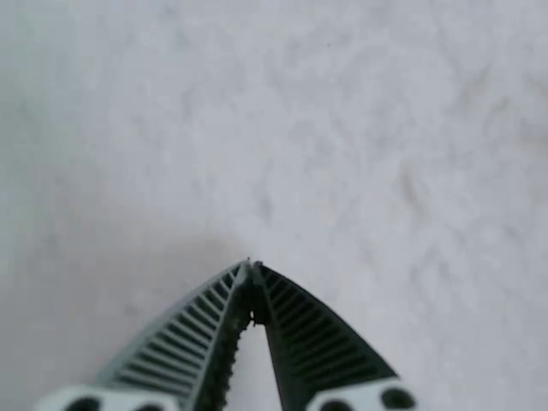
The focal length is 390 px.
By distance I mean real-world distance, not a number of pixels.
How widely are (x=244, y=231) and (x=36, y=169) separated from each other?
0.078m

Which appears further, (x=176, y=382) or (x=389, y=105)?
(x=389, y=105)

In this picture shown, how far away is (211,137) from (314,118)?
3.8 cm

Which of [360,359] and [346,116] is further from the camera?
[346,116]

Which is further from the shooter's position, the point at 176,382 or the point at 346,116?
the point at 346,116

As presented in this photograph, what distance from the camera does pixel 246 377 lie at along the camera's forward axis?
12.9cm

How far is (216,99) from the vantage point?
0.467 feet

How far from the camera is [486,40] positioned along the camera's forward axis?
0.473 ft

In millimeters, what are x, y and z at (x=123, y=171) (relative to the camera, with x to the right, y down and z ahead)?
(-54, -12, 139)

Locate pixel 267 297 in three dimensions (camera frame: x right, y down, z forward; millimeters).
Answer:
(-2, 25, 107)

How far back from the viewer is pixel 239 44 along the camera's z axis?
0.145 meters

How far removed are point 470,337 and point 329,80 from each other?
4.01 inches

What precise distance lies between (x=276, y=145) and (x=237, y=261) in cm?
4.4

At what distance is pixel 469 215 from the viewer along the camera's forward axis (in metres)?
0.136

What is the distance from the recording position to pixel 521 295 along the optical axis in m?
0.132

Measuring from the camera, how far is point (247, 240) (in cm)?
13.5

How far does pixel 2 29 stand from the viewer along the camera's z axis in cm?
14.7

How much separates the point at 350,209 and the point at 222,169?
0.157 feet

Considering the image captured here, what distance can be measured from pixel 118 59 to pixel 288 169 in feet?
0.248

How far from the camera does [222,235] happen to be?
0.136 metres

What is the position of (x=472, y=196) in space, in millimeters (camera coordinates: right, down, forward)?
(70, -4, 137)
